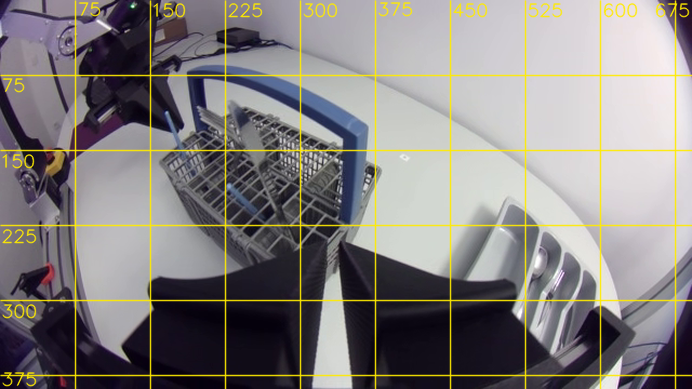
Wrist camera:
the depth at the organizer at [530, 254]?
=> Approx. 0.279m.
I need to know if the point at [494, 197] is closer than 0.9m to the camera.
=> Yes.
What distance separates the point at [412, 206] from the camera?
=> Approx. 0.386m.
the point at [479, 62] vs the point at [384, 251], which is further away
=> The point at [479, 62].
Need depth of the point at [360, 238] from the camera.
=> Approx. 0.336m.
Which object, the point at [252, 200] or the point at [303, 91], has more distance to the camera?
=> The point at [252, 200].
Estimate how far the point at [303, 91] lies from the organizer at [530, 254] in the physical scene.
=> Approx. 0.384m.
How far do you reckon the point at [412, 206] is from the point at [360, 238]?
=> Approx. 0.110m.
